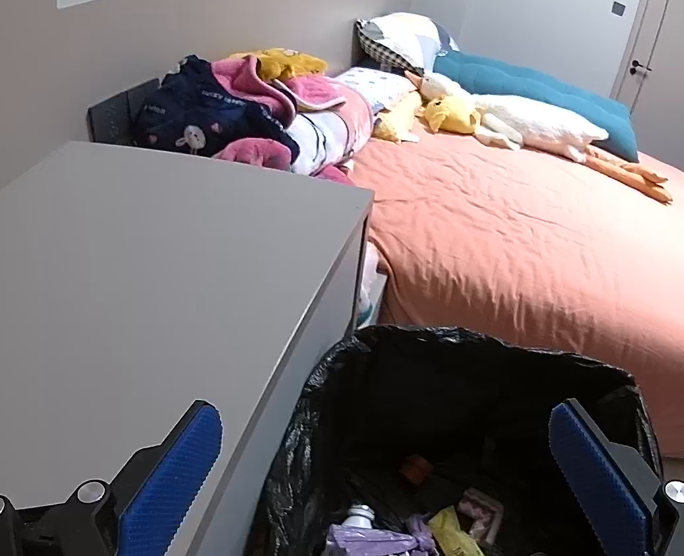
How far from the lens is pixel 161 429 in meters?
0.206

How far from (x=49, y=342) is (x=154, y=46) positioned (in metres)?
0.613

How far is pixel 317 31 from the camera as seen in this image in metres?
1.233

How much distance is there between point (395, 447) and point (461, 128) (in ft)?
3.958

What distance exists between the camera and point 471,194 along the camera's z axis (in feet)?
3.399

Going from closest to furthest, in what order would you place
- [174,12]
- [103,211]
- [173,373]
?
[173,373], [103,211], [174,12]

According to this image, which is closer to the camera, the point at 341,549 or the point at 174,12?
the point at 341,549

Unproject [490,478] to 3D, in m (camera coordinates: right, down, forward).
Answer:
(0.188, 0.261, 0.456)

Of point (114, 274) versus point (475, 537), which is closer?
point (114, 274)

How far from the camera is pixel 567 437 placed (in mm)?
90

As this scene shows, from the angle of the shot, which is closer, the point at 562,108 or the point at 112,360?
the point at 112,360

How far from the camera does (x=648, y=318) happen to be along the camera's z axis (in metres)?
0.735

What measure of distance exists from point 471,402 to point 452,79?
1614mm

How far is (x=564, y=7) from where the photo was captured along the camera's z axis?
199.8cm

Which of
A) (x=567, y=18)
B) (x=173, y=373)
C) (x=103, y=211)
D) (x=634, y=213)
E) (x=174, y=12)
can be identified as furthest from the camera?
(x=567, y=18)

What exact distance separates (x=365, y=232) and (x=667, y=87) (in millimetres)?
3099

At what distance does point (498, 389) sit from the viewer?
0.402 m

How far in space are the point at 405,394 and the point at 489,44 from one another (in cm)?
275.1

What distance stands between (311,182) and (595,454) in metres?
0.389

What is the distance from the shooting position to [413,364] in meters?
0.405

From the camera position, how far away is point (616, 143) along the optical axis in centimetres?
142.8

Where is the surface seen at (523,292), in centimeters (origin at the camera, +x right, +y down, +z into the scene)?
(37.8, 2.8, 78.8)

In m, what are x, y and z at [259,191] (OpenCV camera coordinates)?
(-0.086, -0.089, 0.405)
